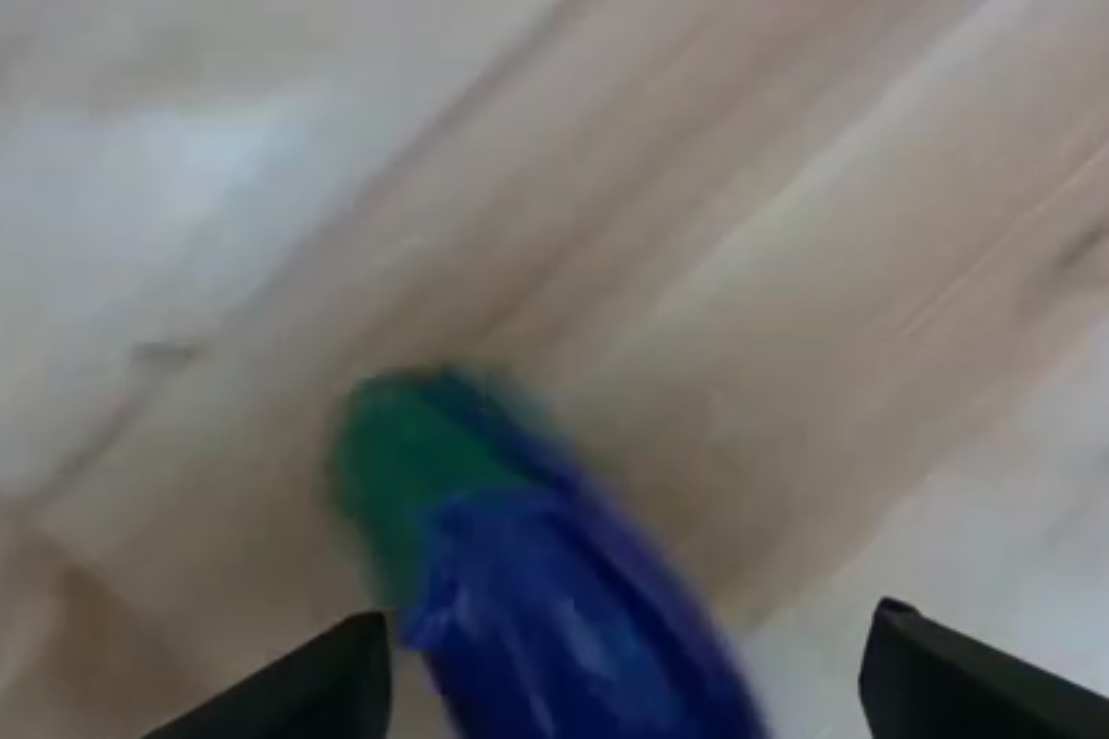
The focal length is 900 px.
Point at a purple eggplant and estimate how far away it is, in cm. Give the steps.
Position in the image: (572, 690)
Edges: (445, 706), (693, 599)
Size in the image = sqrt((693 - 445)**2 + (706 - 599)**2) = 270 px
True size ~ 2.9 cm
Depth = focal length * true size / size in the image = 900 * 2.9 / 270 = 9.7 cm
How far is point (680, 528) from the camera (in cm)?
11.6
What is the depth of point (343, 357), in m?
0.105
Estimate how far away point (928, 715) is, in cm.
9.1
